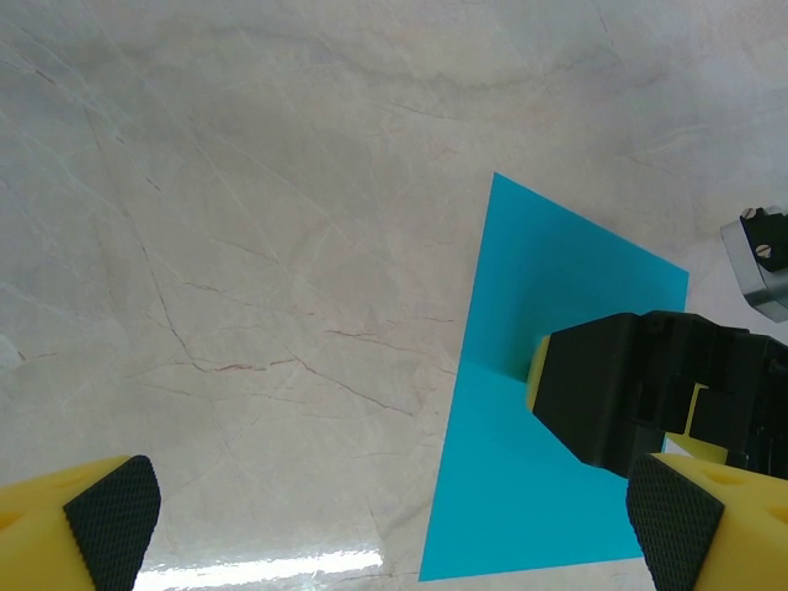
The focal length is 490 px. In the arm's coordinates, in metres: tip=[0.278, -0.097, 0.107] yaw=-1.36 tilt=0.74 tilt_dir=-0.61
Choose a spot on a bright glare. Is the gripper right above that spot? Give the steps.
Bright glare: at (237, 573)
Spot straight below the gripper: (243, 404)
Gap right in the image ≈ -0.002 m
Gap up in the image ≈ -0.059 m
Image right, in the arm's axes = (cos(yaw), sin(yaw)) = (cos(-1.36), sin(-1.36)) = (0.209, -0.978)
Image up, in the arm's axes = (-sin(yaw), cos(yaw)) = (0.978, 0.209)
Move = gap right * image right + gap up * image up = -0.002 * (0.209, -0.978) + (-0.059) * (0.978, 0.209) = (-0.058, -0.010) m
Target = tip + move = (0.278, -0.097) + (-0.058, -0.010) = (0.220, -0.107) m
Distance to move = sqrt((-0.058)^2 + (-0.010)^2) = 0.059 m
Lined up (within 0.02 m)? 0.059 >= 0.02, so no
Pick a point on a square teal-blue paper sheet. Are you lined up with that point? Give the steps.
Square teal-blue paper sheet: at (518, 505)
Spot straight below the gripper: (243, 404)
Gap right in the image ≈ 0.139 m
Gap up in the image ≈ -0.067 m
Image right, in the arm's axes = (cos(yaw), sin(yaw)) = (cos(-1.36), sin(-1.36)) = (0.209, -0.978)
Image up, in the arm's axes = (-sin(yaw), cos(yaw)) = (0.978, 0.209)
Move = gap right * image right + gap up * image up = 0.139 * (0.209, -0.978) + (-0.067) * (0.978, 0.209) = (-0.036, -0.150) m
Target = tip + move = (0.278, -0.097) + (-0.036, -0.150) = (0.242, -0.247) m
Distance to move = sqrt((-0.036)^2 + (-0.150)^2) = 0.154 m
Lined up (within 0.02 m)? 0.154 >= 0.02, so no
